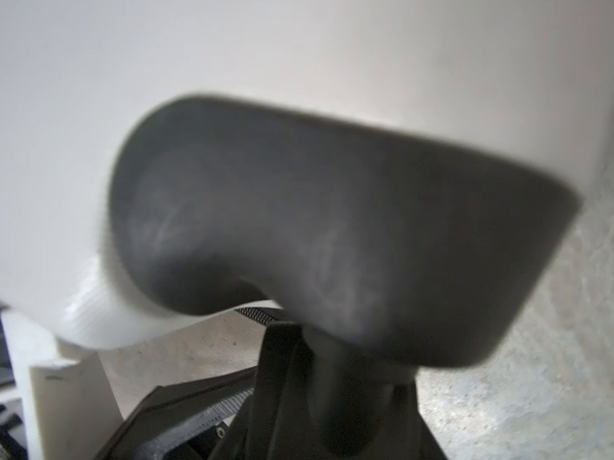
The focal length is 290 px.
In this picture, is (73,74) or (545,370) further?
(545,370)

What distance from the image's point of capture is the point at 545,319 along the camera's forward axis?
18.5 centimetres

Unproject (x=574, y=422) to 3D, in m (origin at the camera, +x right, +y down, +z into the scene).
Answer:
(0.179, 0.121, 0.176)

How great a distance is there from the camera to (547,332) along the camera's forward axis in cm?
18.5

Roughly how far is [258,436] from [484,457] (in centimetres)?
23.0

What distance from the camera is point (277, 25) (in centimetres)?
4.2

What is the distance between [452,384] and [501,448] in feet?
0.165

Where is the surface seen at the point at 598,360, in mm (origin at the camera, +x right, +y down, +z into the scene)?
(190, 79, 173)

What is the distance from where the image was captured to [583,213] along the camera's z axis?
180 mm

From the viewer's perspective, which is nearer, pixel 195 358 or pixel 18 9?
pixel 18 9

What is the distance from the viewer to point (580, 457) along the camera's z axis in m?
0.173

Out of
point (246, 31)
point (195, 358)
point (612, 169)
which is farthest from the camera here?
point (195, 358)

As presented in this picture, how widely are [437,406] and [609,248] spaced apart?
153 millimetres

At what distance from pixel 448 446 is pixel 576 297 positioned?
137 mm

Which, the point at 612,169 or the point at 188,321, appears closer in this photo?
the point at 188,321

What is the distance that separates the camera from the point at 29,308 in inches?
2.26

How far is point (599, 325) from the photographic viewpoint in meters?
0.173

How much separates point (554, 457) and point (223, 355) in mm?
284

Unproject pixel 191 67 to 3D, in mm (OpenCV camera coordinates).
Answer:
(-17, -22, 45)

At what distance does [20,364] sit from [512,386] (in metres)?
0.279

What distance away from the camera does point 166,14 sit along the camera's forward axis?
0.148 feet

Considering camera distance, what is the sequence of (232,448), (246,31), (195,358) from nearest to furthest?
1. (246,31)
2. (232,448)
3. (195,358)

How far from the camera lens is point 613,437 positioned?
0.167 meters
